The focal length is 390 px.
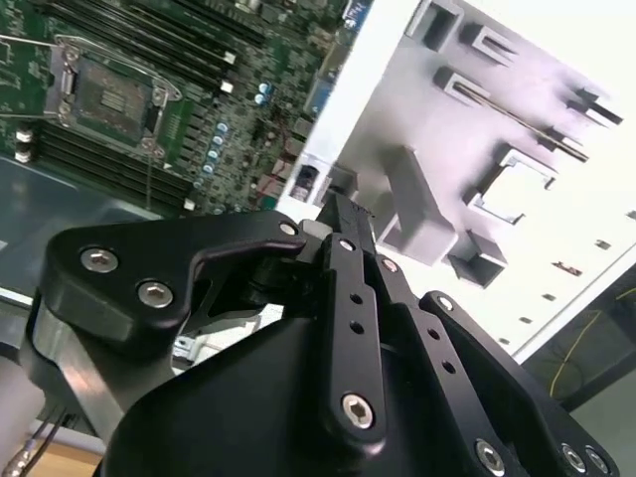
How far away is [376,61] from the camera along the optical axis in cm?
16.6

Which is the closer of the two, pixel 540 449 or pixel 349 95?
pixel 540 449

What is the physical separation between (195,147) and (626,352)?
1975 millimetres

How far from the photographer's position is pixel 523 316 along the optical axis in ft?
1.51

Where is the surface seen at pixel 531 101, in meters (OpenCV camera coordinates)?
(0.180, -0.113, 0.327)

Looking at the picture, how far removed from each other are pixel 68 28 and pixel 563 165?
431 mm

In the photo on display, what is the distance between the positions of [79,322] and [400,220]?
0.23m

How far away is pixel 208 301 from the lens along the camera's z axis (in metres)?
0.10

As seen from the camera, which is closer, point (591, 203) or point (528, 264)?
point (591, 203)

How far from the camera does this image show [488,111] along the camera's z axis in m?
0.33

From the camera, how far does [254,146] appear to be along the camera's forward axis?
346 millimetres

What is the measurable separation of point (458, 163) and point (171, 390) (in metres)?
0.35

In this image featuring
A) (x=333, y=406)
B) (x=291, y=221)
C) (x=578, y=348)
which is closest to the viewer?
(x=333, y=406)

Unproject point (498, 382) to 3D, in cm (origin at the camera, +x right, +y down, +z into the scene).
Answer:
(4.5, 3.6, 9.6)

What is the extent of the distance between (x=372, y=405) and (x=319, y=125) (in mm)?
142

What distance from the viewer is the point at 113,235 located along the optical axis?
0.08m

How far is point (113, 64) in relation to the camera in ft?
1.02

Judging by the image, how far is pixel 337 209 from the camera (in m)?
0.15

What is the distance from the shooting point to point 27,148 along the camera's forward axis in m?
0.34

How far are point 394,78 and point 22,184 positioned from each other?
33.1cm

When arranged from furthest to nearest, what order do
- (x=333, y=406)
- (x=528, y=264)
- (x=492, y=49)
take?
(x=528, y=264), (x=492, y=49), (x=333, y=406)

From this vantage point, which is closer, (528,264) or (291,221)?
(291,221)

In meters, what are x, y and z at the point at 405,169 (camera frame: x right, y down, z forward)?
(0.074, -0.056, 0.325)
